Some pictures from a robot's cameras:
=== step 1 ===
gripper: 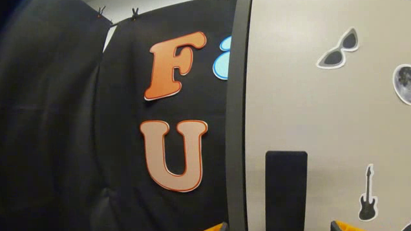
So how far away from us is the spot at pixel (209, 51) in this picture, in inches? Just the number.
31
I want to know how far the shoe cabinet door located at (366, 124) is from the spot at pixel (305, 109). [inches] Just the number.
2
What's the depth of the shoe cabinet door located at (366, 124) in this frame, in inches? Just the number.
6
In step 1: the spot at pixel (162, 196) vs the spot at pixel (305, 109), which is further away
spot at pixel (162, 196)
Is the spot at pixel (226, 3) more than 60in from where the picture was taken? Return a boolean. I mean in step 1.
False
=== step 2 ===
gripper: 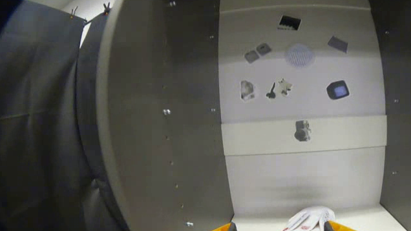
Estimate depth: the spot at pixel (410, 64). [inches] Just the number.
8
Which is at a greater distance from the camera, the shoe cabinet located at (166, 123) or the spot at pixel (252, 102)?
spot at pixel (252, 102)
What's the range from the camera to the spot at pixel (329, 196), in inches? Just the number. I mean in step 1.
6
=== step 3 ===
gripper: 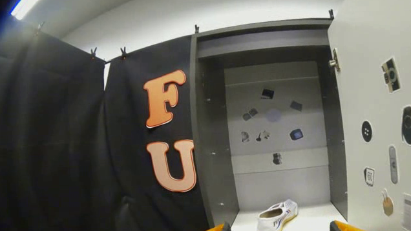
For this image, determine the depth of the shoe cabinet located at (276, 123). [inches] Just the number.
28
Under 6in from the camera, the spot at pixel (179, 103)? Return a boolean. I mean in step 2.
False
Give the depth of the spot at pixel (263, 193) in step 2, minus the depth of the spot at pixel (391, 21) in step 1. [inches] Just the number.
11
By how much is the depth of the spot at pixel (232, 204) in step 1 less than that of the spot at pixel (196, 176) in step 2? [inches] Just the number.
4
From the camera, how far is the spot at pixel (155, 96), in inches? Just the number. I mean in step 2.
9
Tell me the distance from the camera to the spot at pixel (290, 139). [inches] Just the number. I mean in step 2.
15
